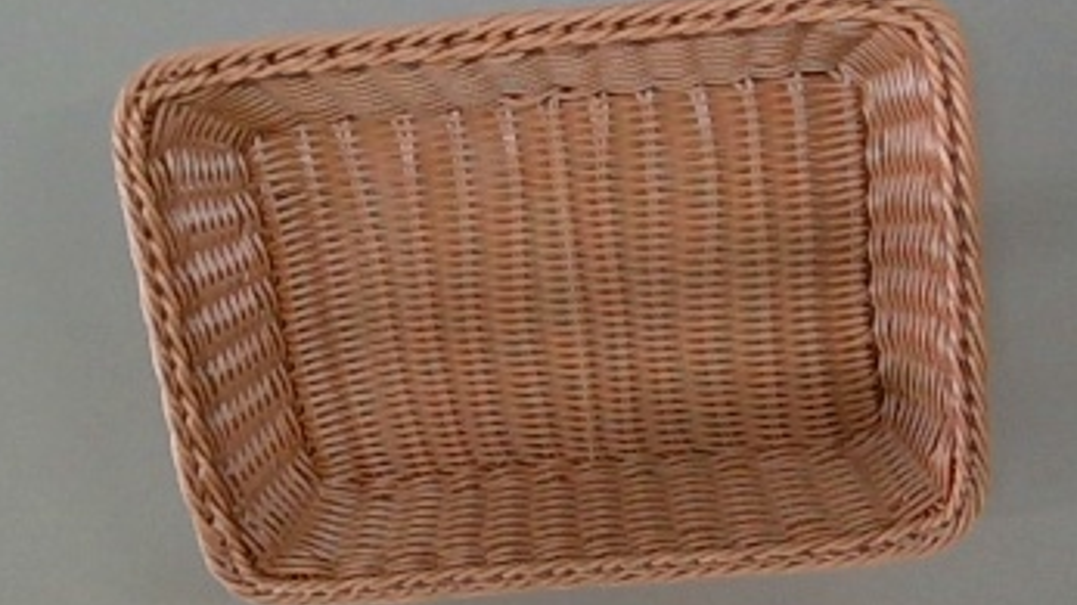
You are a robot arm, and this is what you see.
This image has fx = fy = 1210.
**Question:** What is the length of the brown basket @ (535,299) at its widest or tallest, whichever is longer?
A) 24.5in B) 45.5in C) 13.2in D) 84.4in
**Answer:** C

